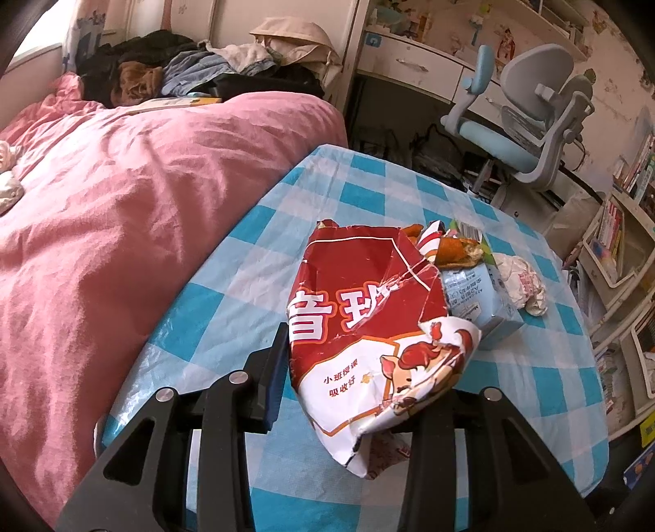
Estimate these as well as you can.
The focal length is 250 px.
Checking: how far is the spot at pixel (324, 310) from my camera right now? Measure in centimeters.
10.1 centimeters or so.

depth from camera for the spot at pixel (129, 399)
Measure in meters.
Around 0.095 meters.

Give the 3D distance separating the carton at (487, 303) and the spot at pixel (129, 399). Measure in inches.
Looks like 9.5 inches.

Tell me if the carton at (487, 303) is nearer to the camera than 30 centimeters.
Yes

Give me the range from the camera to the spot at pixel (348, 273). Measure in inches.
About 4.4 inches from the camera.

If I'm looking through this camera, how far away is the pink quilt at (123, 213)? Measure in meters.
Close to 0.140 meters.

